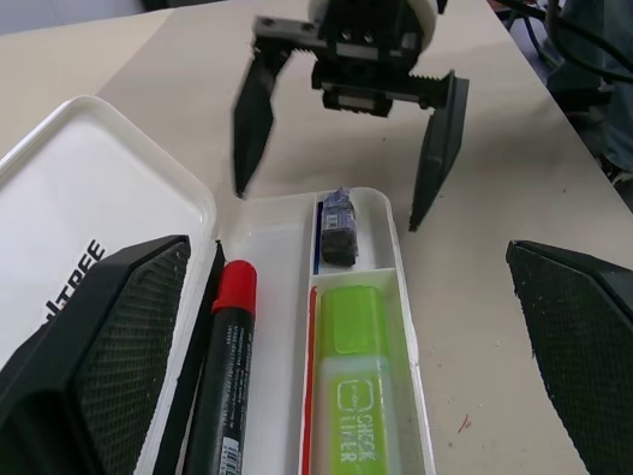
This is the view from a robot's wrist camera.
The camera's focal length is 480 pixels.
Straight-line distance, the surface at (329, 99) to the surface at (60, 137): 12.6cm.
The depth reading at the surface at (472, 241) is 22.7cm.
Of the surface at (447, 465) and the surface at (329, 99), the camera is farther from the surface at (329, 99).
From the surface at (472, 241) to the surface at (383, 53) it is 9.7cm.
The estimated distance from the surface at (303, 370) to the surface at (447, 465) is 6.3cm.
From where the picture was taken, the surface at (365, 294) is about 19.7cm away.
